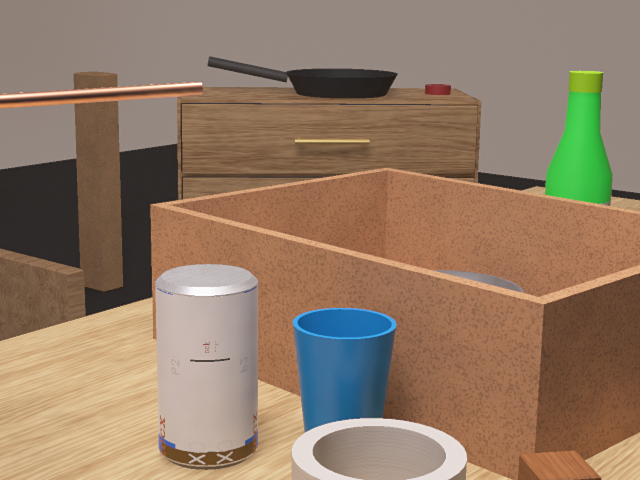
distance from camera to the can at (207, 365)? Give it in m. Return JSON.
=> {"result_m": 0.698}
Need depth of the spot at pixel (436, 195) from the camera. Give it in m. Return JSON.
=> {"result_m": 1.098}
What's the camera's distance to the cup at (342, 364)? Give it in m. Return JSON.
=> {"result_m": 0.699}
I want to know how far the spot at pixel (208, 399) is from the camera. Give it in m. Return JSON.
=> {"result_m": 0.703}
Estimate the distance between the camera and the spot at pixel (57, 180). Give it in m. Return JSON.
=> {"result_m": 5.567}
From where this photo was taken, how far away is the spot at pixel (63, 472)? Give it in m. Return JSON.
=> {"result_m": 0.711}
